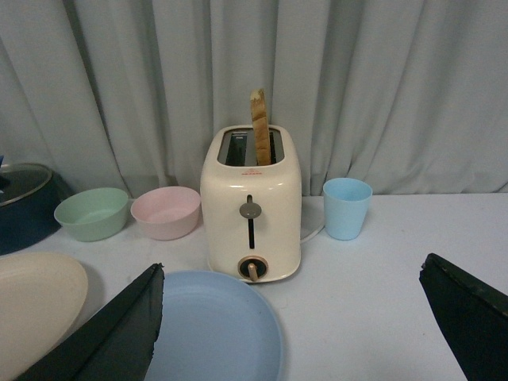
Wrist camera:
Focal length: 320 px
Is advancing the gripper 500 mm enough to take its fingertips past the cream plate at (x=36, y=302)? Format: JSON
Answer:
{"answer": true}
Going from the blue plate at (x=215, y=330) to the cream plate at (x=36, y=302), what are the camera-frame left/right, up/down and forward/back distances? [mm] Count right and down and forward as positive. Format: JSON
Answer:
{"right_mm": -241, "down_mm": -20, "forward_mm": 39}
